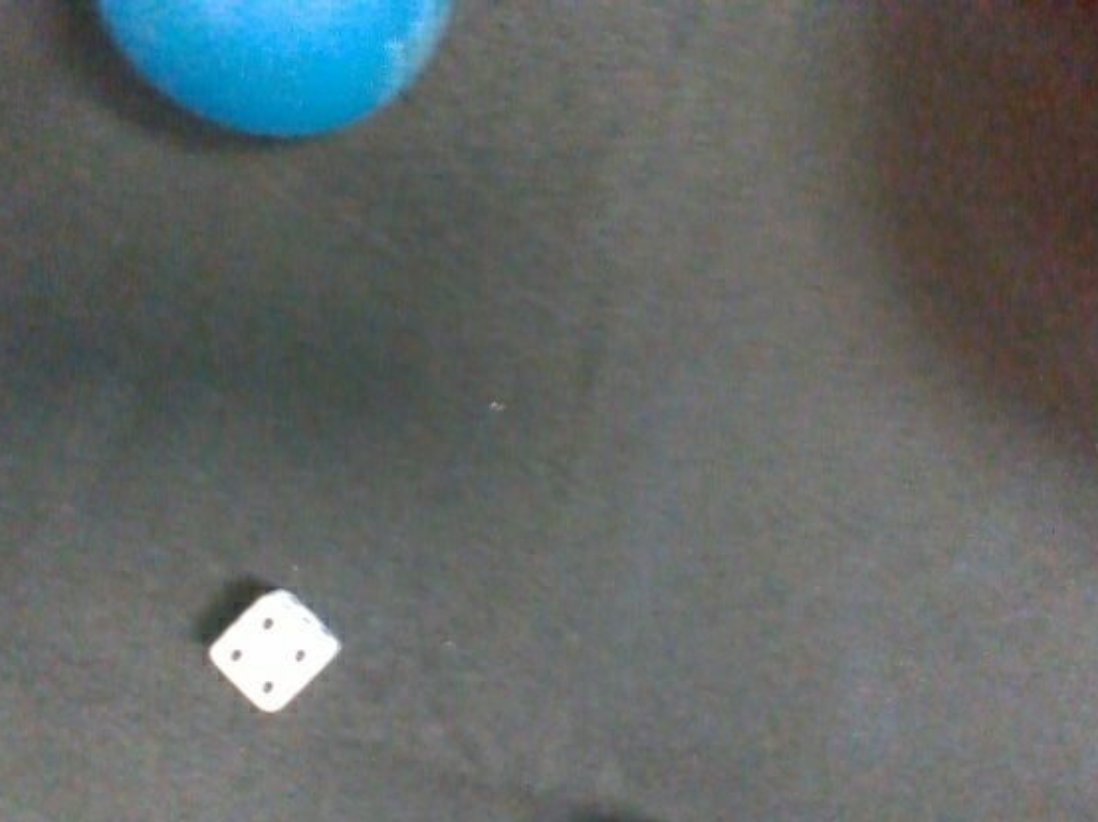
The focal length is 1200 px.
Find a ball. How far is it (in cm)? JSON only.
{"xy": [262, 68], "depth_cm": 19.2}
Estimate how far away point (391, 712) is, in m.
0.24
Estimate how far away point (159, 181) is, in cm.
23.9
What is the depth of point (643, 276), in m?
0.24
